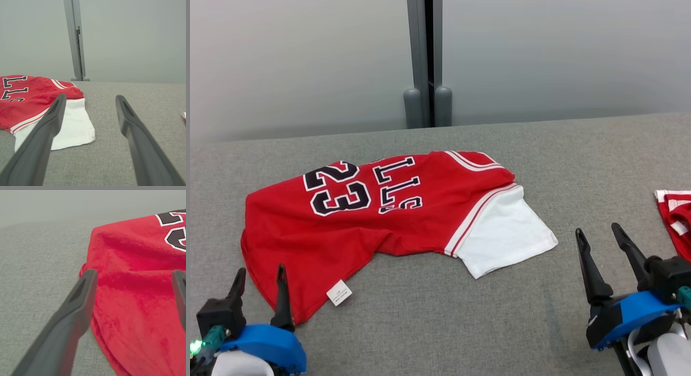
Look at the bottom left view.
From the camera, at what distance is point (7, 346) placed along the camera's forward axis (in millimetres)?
202

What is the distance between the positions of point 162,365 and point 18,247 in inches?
11.10

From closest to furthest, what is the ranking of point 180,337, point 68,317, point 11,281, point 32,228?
point 68,317 → point 180,337 → point 11,281 → point 32,228

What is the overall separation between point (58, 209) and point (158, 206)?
1.114 feet

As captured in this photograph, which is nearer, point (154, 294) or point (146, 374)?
point (146, 374)

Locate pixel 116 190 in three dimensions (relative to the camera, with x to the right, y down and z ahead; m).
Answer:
(0.071, -0.291, 0.591)

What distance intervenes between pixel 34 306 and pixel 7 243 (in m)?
0.182

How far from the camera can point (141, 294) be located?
0.672ft

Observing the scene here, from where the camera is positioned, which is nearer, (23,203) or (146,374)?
(146,374)

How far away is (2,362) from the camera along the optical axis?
0.191 metres

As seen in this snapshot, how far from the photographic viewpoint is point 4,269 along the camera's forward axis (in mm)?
297

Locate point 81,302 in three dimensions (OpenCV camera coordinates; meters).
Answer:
(-0.004, 0.008, 0.086)

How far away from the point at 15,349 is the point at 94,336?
7.1 cm

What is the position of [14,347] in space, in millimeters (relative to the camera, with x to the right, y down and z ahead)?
(-67, 56, 199)

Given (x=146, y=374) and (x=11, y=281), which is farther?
(x=11, y=281)

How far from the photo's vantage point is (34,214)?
0.731 meters

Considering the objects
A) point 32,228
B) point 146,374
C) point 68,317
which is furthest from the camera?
point 32,228

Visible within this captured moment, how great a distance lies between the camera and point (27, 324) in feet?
0.704

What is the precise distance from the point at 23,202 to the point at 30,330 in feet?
2.022

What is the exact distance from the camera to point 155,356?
153 mm

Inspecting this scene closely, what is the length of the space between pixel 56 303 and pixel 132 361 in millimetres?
107

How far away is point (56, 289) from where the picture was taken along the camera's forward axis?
0.797 ft

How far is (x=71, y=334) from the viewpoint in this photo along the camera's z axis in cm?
7.8
